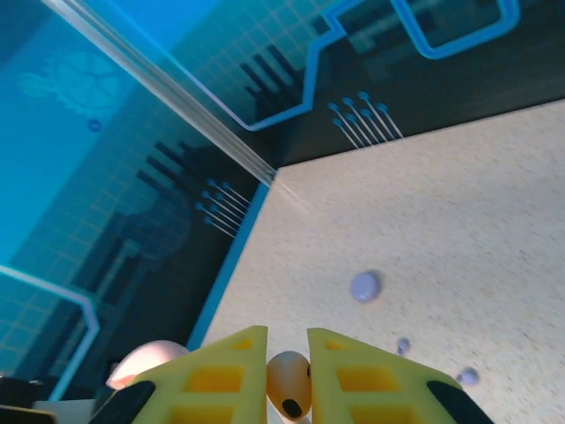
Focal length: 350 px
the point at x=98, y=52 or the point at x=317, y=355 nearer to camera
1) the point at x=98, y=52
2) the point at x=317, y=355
2

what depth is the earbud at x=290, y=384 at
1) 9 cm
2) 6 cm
1

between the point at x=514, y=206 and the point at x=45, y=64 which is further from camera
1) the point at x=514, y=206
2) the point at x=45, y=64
2

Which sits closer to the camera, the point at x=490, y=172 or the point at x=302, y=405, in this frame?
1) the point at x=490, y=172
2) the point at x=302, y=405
2

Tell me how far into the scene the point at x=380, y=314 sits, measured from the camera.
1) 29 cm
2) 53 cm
2

